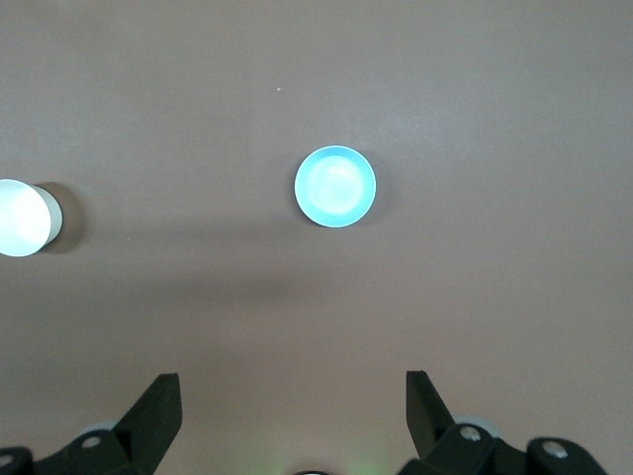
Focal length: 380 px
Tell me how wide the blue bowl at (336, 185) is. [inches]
4.9 in.
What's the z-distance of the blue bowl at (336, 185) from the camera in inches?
23.6 in.
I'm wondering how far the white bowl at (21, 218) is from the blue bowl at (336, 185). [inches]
19.3 in.
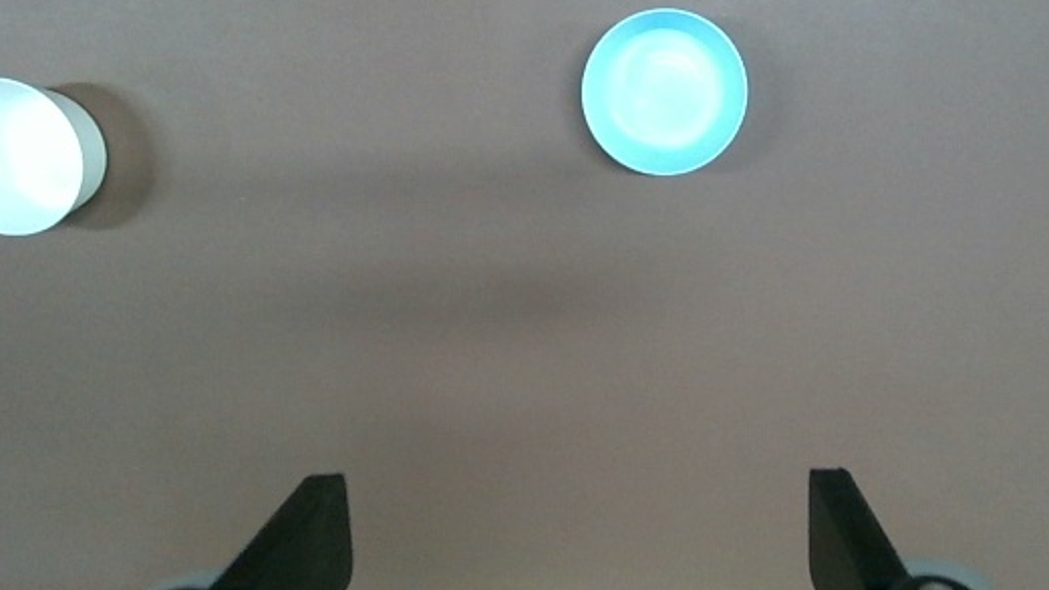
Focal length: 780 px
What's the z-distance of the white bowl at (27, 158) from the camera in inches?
23.0 in.
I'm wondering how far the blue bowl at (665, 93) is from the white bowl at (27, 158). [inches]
19.1 in.
